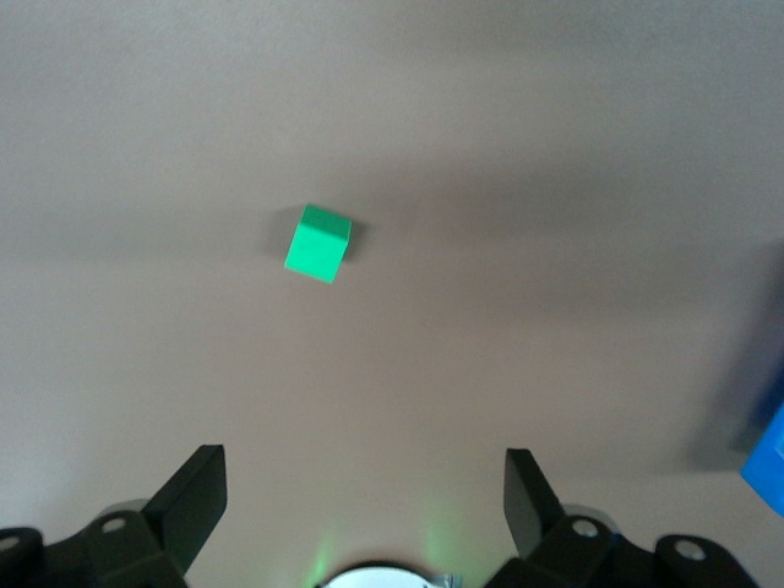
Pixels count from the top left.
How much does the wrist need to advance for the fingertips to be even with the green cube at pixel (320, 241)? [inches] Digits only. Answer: 6.4
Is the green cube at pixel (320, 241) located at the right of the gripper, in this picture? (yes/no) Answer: No.
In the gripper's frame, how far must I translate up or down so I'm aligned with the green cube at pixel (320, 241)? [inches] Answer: 3.4 up
